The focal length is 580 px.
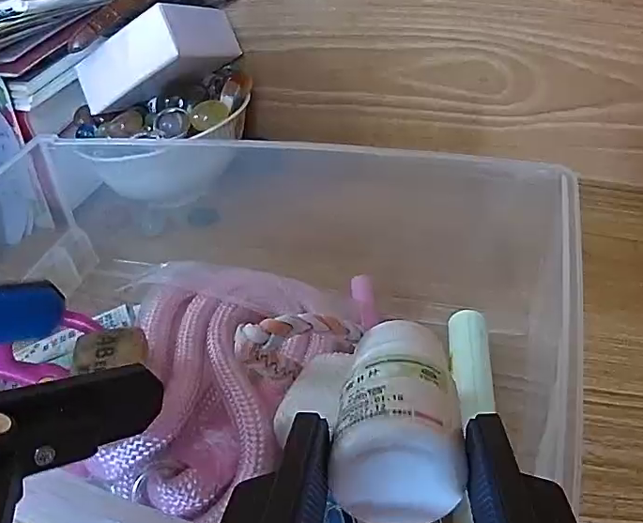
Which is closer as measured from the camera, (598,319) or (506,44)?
(598,319)

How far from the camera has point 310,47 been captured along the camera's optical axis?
0.34m

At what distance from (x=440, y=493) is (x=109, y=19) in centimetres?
29.0

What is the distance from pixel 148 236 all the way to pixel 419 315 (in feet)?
0.49

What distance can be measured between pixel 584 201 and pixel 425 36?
0.430 feet

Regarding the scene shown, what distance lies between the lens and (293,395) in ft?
0.57

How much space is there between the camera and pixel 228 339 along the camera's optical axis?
8.00 inches

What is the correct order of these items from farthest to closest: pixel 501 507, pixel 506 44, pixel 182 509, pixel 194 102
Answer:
1. pixel 194 102
2. pixel 506 44
3. pixel 182 509
4. pixel 501 507

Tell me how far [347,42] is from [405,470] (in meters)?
0.28

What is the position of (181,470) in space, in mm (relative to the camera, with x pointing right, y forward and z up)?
(-43, 163, -62)

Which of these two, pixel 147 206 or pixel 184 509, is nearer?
pixel 184 509

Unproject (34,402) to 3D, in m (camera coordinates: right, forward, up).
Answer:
(-0.062, 0.110, -0.029)

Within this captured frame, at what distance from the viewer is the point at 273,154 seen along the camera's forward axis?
0.23 meters

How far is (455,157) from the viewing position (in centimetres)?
20.9

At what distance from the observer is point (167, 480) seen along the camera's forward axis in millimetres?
160

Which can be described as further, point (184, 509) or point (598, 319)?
point (598, 319)

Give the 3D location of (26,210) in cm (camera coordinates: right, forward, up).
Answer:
(-15.2, 27.1, 2.7)

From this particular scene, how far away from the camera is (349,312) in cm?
22.9

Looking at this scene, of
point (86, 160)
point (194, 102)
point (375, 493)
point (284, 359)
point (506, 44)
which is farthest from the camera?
point (194, 102)

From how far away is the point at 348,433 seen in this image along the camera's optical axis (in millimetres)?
111

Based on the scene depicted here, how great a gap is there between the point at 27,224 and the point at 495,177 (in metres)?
0.23

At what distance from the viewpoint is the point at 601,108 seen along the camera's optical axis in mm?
292

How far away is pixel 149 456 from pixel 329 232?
0.415 feet
